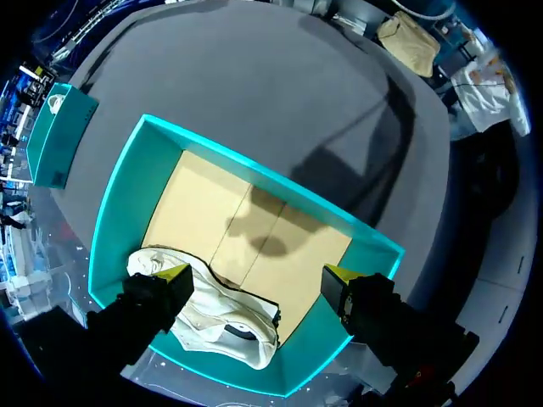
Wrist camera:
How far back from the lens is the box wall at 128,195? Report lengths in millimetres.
~205 millimetres

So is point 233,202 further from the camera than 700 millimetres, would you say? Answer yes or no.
no

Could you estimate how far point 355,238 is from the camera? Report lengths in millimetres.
~273 millimetres

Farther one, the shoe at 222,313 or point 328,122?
point 328,122

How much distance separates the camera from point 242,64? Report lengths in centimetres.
~31.6 centimetres

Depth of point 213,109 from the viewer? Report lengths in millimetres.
~311 millimetres

